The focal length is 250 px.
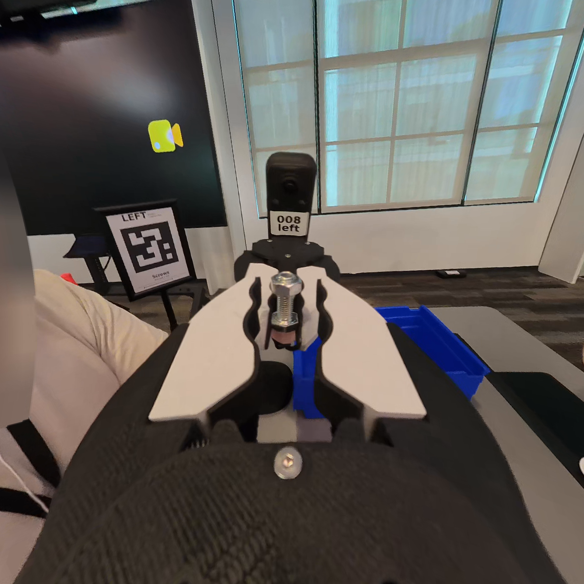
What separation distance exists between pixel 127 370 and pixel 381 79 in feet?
10.050

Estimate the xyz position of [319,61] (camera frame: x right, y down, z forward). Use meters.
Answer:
(0.254, -2.152, 2.289)

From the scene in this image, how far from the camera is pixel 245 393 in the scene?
0.230 feet

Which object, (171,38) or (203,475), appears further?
(171,38)

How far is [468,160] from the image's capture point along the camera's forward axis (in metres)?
2.497

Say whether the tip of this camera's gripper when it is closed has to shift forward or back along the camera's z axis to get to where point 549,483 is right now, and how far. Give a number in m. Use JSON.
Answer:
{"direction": "forward", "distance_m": 0.167}

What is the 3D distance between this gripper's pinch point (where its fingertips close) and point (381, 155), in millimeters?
2947

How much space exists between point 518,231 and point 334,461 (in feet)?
11.914

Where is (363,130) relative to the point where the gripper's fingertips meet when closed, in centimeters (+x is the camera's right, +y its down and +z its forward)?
(72.3, -163.1, 233.1)

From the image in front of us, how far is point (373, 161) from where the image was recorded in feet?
8.480

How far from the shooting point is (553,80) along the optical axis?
7.197 feet

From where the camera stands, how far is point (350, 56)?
2.255 metres

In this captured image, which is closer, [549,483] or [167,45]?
[549,483]

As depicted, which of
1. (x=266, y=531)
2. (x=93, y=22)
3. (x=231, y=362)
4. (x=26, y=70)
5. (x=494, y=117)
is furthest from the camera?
(x=494, y=117)

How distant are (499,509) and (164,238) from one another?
0.997 metres

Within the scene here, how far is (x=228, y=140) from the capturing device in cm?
247.3

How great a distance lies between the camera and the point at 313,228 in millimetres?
2811

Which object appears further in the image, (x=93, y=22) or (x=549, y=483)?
(x=93, y=22)

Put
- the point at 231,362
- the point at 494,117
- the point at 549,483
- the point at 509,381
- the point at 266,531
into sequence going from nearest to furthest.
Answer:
the point at 266,531 → the point at 231,362 → the point at 549,483 → the point at 509,381 → the point at 494,117

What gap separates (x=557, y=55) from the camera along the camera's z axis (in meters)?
2.126

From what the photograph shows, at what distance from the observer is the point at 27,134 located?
129.7 centimetres

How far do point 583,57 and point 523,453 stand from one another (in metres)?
3.539

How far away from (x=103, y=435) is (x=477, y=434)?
9.0 cm

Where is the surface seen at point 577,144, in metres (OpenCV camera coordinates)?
(2.692, -1.391, 2.309)

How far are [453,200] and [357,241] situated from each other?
108.7 cm

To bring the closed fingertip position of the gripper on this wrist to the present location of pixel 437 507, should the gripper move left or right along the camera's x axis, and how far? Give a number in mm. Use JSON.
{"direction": "right", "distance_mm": 28}

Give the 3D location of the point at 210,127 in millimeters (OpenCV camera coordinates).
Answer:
(-406, -820, 1223)
